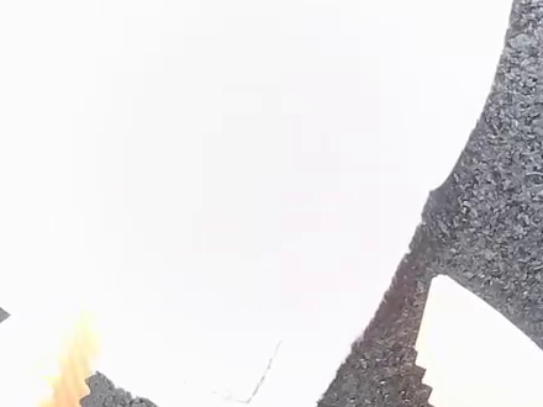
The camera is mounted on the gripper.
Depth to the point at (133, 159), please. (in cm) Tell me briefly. That's 13.8 centimeters.
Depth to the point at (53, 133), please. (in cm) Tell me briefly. That's 14.8 centimeters.
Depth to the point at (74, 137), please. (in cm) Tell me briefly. That's 14.5 centimeters.
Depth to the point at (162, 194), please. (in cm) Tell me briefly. That's 13.5 centimeters.
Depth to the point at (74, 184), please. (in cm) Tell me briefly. That's 14.5 centimeters.
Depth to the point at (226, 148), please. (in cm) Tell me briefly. That's 12.8 centimeters.
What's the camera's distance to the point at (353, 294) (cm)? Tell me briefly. The depth is 11.8 centimeters.
